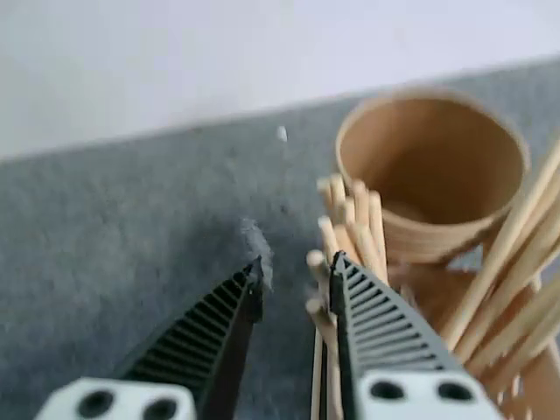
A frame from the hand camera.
* **the spot at (106, 27) camera distance:** 361 millimeters
* **the spot at (460, 379) distance from viewpoint:** 76 millimeters
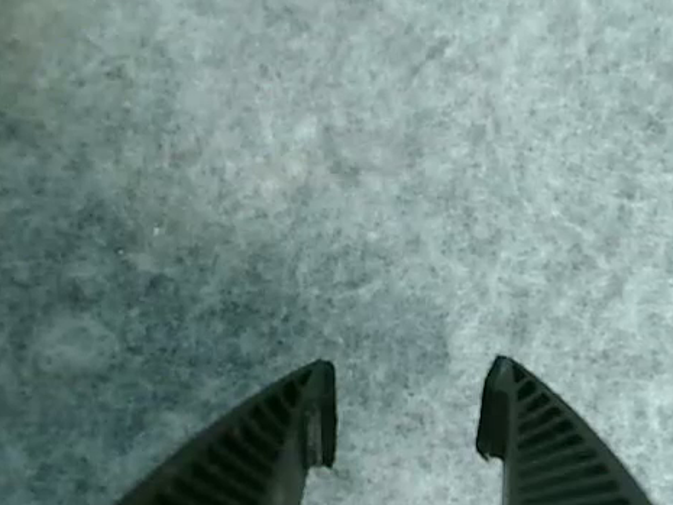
* **the spot at (366, 285) camera distance:** 139 millimeters
* **the spot at (363, 222) distance from viewpoint:** 140 millimeters
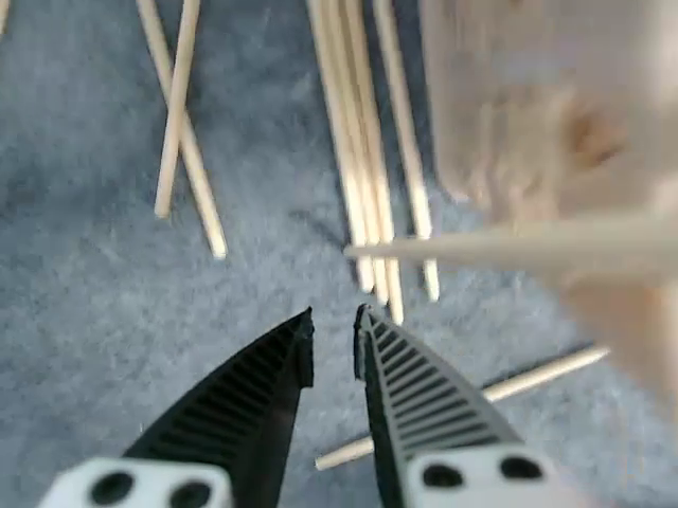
* **the spot at (123, 382) camera distance:** 230 millimeters
* **the spot at (514, 292) distance from viewpoint:** 200 millimeters
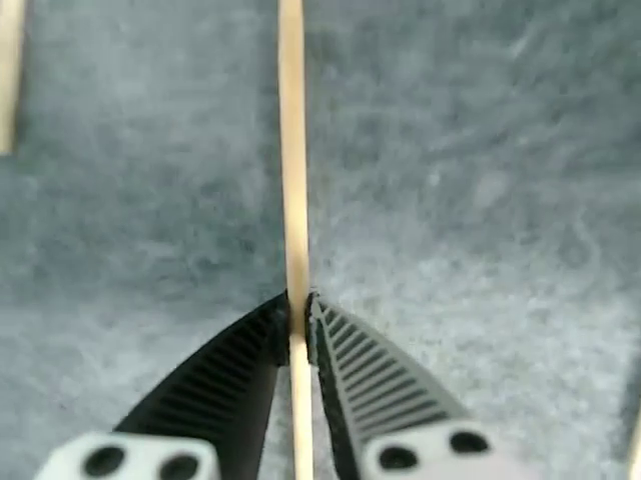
* **the spot at (444, 157) camera distance:** 109 millimeters
* **the spot at (507, 33) distance from viewpoint:** 98 millimeters
